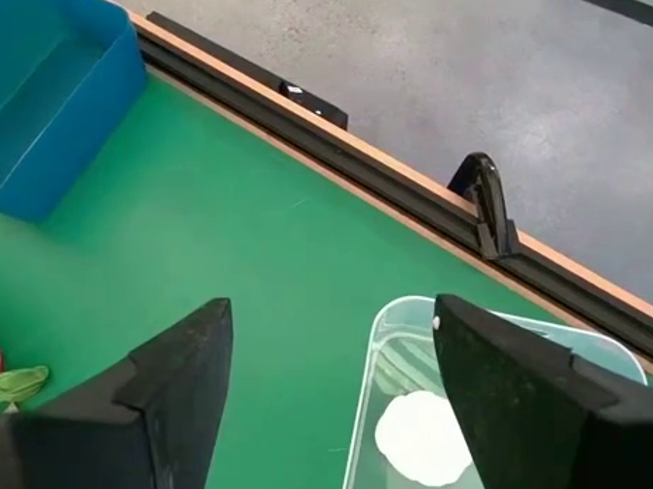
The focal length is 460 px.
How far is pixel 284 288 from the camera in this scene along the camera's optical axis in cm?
33.7

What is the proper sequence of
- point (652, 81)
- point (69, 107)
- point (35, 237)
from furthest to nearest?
1. point (652, 81)
2. point (35, 237)
3. point (69, 107)

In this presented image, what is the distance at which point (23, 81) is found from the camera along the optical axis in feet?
1.278

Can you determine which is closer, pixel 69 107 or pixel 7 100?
pixel 69 107

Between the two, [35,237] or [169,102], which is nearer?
[35,237]

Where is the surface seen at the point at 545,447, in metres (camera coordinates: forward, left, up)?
(0.070, -0.032, -0.030)

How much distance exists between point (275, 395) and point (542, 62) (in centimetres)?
137.1

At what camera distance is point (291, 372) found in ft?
1.045

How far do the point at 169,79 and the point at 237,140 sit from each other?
0.294ft

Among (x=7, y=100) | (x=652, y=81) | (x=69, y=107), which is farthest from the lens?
(x=652, y=81)

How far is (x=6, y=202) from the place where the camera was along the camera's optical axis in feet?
0.997

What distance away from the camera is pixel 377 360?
322mm

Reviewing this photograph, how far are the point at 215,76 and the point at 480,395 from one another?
0.361 m

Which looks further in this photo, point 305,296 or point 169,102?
point 169,102

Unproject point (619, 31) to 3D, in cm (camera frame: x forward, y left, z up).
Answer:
(138.4, -83.4, 60.9)

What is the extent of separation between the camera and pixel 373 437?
1.001 ft

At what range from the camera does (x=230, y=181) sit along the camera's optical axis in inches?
14.35

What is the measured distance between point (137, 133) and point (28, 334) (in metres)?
0.184

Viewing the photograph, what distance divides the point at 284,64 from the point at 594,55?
881 millimetres

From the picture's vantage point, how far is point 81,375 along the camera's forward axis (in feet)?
1.041

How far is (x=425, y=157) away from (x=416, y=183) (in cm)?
95.6

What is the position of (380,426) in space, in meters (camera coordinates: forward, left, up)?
(0.291, -0.033, -0.114)

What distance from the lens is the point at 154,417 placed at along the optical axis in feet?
0.192
